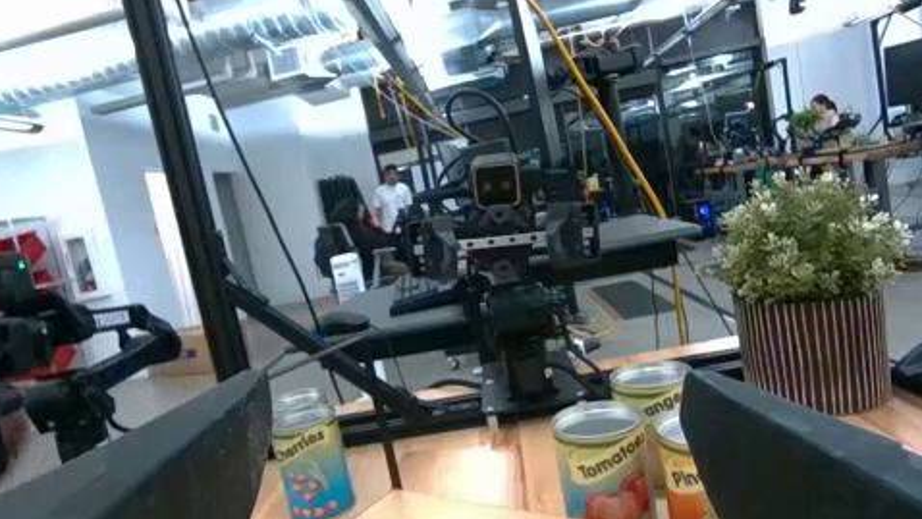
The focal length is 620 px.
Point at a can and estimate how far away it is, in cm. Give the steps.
Position in the image: (596, 427)
Edges: (559, 472), (645, 463)
Span in pixels = sqrt((645 - 559)**2 + (472 - 463)**2) = 86 px
Actual span ~ 6.1 cm
Depth = focal length * actual span / span in pixels = 620 * 6.1 / 86 = 44.0 cm
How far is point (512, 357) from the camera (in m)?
0.758
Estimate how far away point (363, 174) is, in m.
4.576
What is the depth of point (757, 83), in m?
4.673
